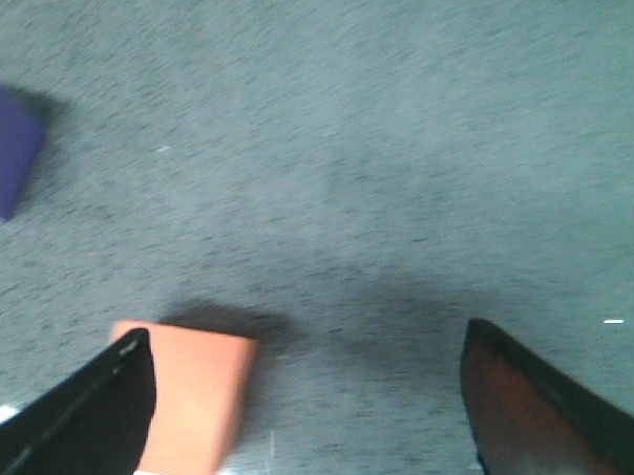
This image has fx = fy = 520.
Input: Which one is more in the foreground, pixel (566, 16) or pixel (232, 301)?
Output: Of pixel (566, 16) and pixel (232, 301), the camera is closer to pixel (232, 301).
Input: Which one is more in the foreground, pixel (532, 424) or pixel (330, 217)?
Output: Of pixel (532, 424) and pixel (330, 217), the camera is closer to pixel (532, 424).
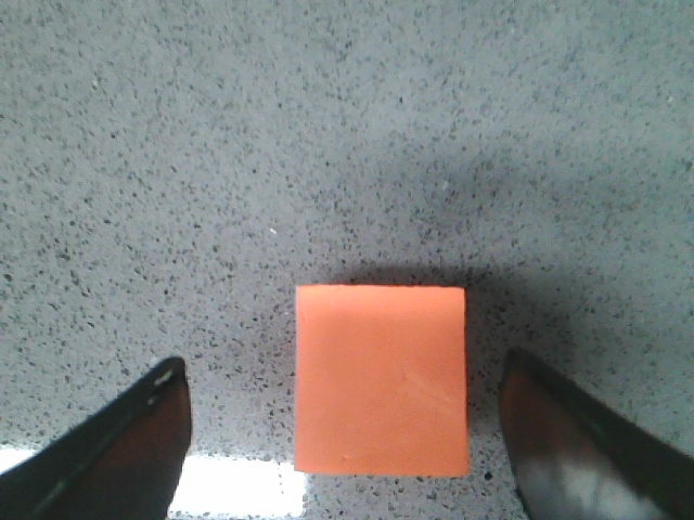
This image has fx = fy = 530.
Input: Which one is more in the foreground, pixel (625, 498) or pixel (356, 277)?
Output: Of pixel (625, 498) and pixel (356, 277), the camera is closer to pixel (625, 498).
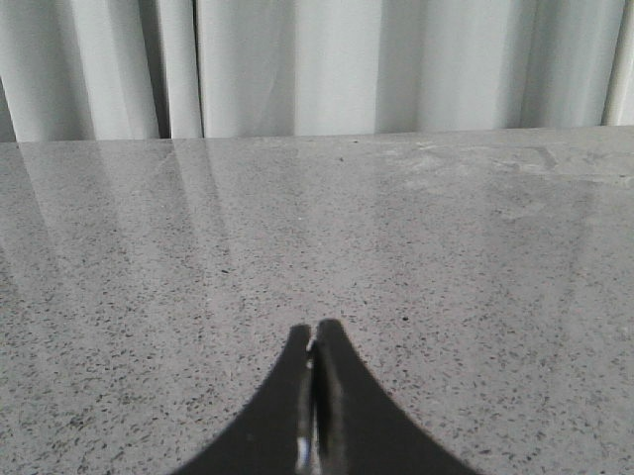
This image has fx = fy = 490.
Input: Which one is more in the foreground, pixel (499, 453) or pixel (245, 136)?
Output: Of pixel (499, 453) and pixel (245, 136), the camera is closer to pixel (499, 453).
